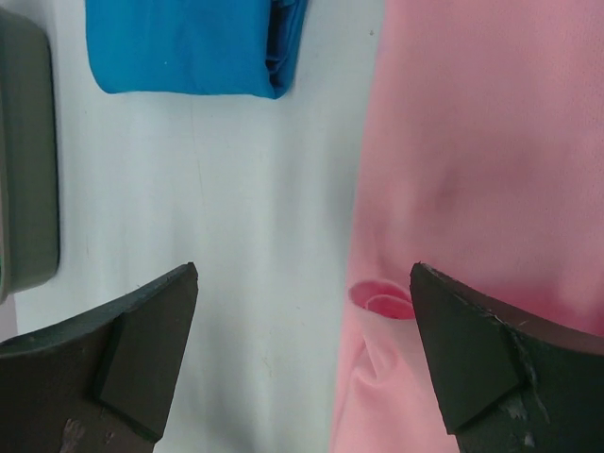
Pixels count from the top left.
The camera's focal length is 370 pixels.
i need the depth for the surface at (202, 122)
Answer in inches. Digits only.
11.2

i need the depth for the blue shirt located at (189, 47)
Answer in inches. Digits only.
9.5

i need the depth for the surface at (5, 223)
Answer in inches. Digits only.
15.0

i need the depth for the surface at (377, 145)
Answer in inches. Digits only.
7.7

i need the depth for the small curl located at (387, 302)
Answer in inches. Digits only.
7.6

